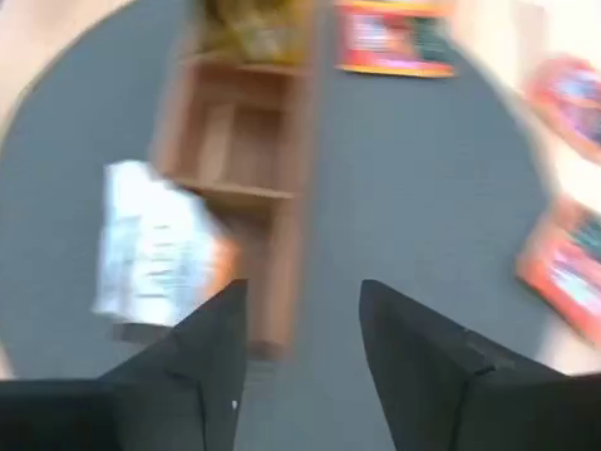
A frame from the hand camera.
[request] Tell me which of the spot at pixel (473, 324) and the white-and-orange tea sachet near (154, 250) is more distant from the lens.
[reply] the spot at pixel (473, 324)
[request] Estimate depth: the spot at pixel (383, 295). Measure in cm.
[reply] 9.4 cm
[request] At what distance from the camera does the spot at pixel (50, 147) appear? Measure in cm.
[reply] 24.9 cm
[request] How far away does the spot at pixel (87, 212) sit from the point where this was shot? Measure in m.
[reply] 0.240 m
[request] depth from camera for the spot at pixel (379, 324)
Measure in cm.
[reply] 9.3 cm
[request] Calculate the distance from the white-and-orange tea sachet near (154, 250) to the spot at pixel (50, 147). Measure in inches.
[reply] 4.9 in
